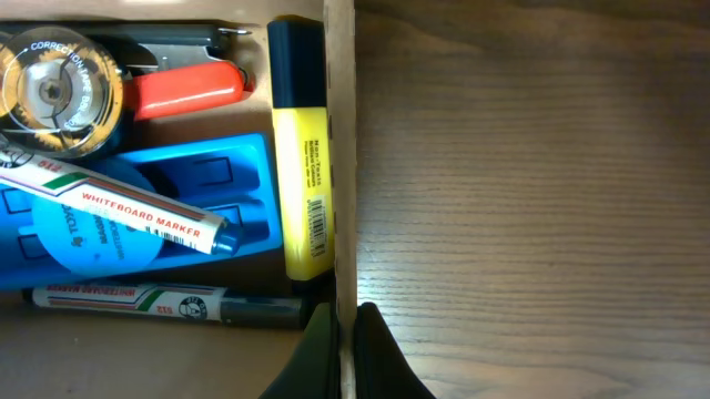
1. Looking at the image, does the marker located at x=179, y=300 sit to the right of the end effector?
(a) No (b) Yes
a
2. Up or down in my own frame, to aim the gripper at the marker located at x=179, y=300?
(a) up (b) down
b
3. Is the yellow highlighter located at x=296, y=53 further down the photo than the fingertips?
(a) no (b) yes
a
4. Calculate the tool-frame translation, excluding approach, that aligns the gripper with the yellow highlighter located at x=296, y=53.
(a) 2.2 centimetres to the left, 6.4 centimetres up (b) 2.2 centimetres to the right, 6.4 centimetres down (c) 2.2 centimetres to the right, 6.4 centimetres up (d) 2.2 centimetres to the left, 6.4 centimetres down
a
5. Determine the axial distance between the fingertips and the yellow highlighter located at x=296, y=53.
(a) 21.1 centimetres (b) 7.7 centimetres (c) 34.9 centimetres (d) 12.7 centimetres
b
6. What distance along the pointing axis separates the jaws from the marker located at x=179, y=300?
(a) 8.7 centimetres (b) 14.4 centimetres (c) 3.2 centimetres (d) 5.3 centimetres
d
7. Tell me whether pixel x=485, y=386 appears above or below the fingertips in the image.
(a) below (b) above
a
